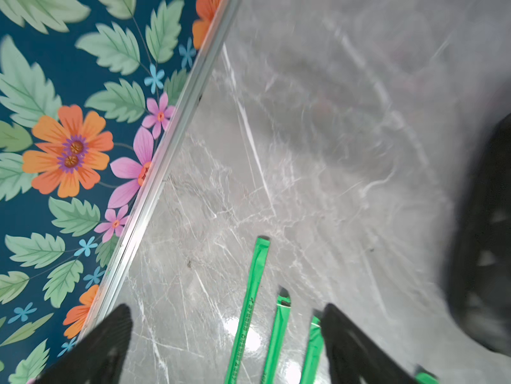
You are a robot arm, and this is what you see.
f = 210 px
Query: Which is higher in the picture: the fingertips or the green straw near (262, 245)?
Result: the green straw near (262, 245)
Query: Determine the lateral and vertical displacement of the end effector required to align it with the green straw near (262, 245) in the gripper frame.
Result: 0.034 m right; 0.060 m down
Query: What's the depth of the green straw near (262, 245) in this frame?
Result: 0.225 m
